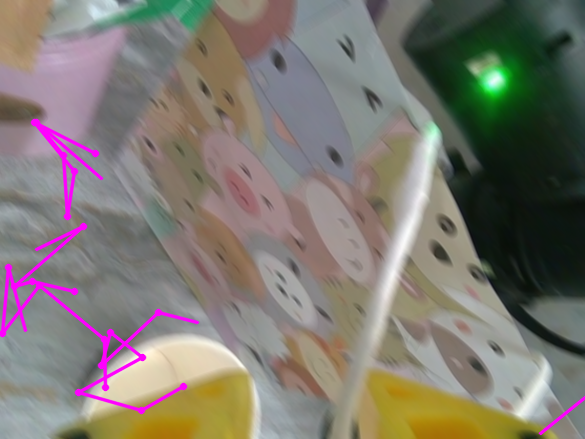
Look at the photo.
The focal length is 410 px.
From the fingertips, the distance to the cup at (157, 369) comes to 0.238 m.
